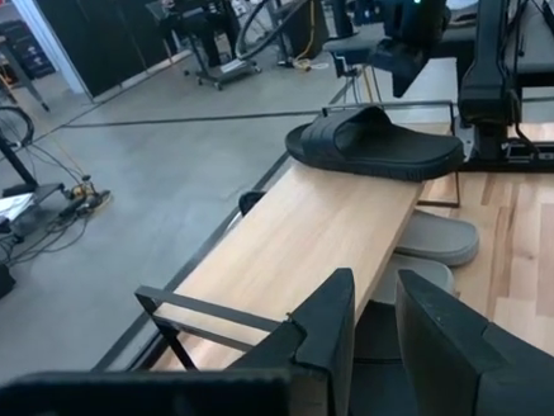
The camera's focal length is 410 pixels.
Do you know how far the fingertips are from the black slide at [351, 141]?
The black slide at [351, 141] is 43.7 centimetres away.
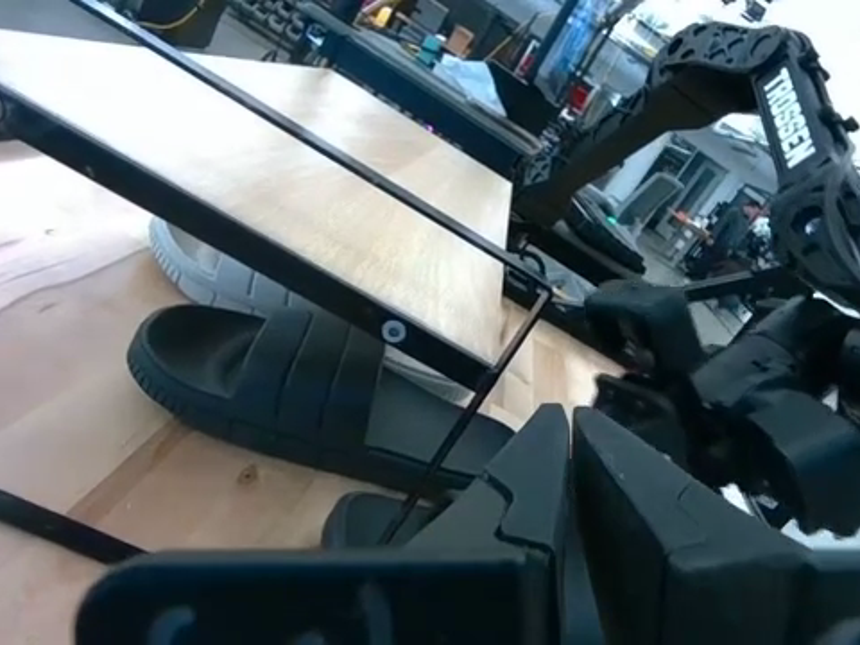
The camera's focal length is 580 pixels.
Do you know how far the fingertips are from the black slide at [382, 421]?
The black slide at [382, 421] is 19.6 centimetres away.
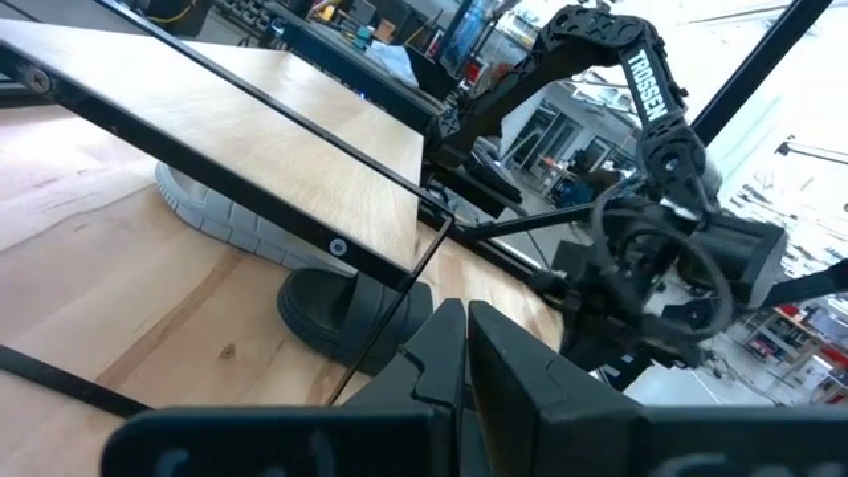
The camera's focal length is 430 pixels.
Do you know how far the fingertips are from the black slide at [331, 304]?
The black slide at [331, 304] is 22.3 centimetres away.
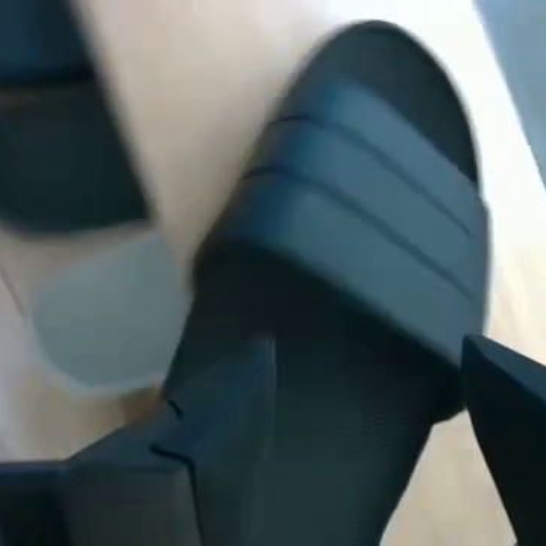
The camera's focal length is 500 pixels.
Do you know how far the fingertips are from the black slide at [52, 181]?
The black slide at [52, 181] is 23.6 centimetres away.
